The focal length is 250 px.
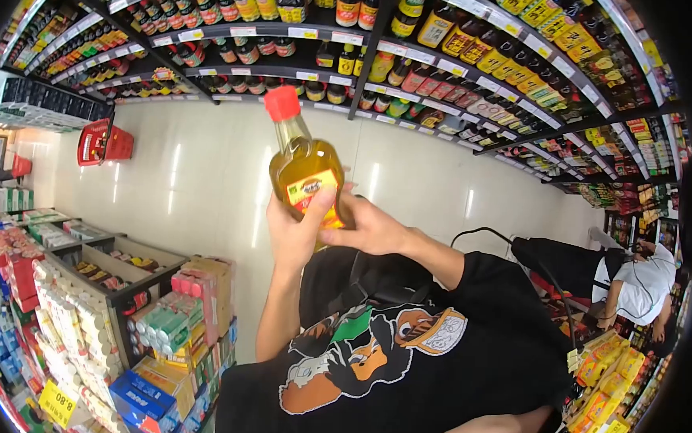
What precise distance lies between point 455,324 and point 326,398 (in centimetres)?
17.2

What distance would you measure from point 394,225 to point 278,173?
0.606 feet

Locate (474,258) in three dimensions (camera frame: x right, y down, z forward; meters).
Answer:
(0.221, 0.071, 0.374)

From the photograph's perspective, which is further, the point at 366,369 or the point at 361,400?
the point at 366,369

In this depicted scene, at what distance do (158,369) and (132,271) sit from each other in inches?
20.84

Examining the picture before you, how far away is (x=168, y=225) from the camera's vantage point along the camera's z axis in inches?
55.21

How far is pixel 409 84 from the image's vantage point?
0.844 metres

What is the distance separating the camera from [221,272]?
3.658 ft

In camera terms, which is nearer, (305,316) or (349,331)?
(349,331)

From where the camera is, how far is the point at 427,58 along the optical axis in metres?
0.627

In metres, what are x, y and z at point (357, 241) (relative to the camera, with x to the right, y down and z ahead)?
(0.015, 0.033, 0.325)

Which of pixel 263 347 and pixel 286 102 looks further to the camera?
pixel 263 347

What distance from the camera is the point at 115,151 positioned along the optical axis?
978 millimetres

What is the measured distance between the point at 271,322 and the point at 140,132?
1.764 m

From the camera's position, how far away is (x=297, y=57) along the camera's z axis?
0.849 meters

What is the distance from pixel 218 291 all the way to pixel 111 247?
88.9 cm

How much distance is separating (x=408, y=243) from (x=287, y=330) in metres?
0.234

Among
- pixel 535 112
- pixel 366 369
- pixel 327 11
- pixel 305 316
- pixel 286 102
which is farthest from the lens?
pixel 535 112

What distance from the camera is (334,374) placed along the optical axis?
0.821 ft

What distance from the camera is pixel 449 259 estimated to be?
364 millimetres

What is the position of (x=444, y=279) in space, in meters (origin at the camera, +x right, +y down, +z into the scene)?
(0.164, 0.102, 0.373)

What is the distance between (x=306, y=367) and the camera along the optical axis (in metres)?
0.294

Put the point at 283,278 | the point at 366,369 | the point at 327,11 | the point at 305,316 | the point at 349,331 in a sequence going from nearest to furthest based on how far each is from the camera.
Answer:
the point at 366,369
the point at 283,278
the point at 349,331
the point at 305,316
the point at 327,11
